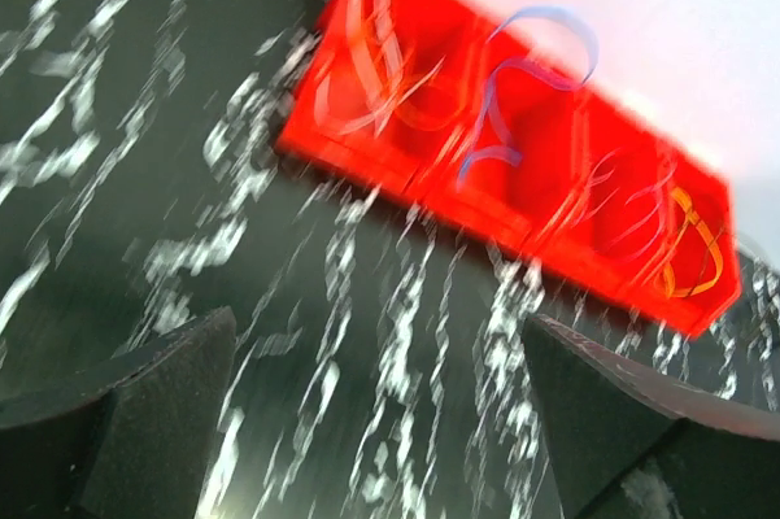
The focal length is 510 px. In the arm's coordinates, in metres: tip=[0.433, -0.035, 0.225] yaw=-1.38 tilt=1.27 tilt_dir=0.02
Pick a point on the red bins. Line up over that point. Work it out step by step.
Red bins: at (543, 218)
Spot straight below the gripper: (223, 391)
Error right in the picture ≈ 0.244 m
Error up in the picture ≈ 0.159 m
Picture right, in the arm's axes = (cos(yaw), sin(yaw)) = (cos(-1.38), sin(-1.38)) = (0.190, -0.982)
Picture up, in the arm's axes = (-sin(yaw), cos(yaw)) = (0.982, 0.190)
Move = error right × picture right + error up × picture up = 0.244 × (0.190, -0.982) + 0.159 × (0.982, 0.190) = (0.202, -0.209) m
New position = tip + move = (0.433, -0.035) + (0.202, -0.209) = (0.635, -0.244) m
Length of the move = √(0.202² + (-0.209)²) = 0.291 m
Already lined up (within 0.02 m)? 0.291 ≥ 0.02, so no
